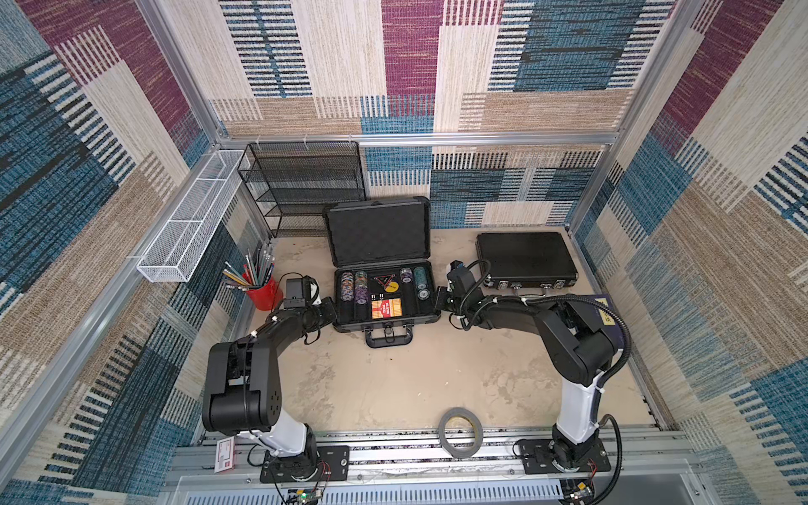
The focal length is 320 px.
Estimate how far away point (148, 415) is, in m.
0.695
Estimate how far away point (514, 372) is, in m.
0.885
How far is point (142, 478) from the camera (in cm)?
67.8
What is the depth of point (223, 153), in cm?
94.8
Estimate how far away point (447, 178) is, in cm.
110.1
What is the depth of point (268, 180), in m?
1.069
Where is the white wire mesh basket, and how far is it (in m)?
(174, 255), 0.714 m
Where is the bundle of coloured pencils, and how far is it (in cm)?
(257, 271), 97.8 cm
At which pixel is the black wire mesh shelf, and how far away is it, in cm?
(280, 172), 106.2 cm
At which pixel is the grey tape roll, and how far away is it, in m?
(455, 451), 0.741 m
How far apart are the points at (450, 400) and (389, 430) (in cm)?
17.5
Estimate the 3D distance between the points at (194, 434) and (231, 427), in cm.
54.2
